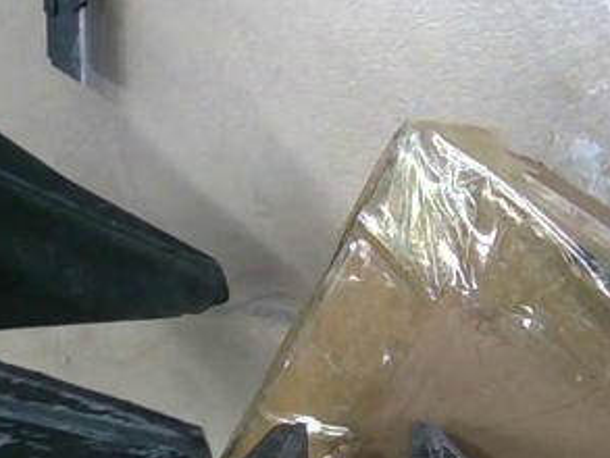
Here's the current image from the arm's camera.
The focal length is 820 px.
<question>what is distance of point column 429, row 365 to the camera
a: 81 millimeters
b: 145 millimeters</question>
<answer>b</answer>
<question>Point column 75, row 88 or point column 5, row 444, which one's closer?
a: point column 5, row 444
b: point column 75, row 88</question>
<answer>a</answer>
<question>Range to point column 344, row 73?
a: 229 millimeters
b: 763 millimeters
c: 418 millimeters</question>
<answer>a</answer>
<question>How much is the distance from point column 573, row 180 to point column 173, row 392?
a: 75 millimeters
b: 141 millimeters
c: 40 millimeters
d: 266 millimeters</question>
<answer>b</answer>
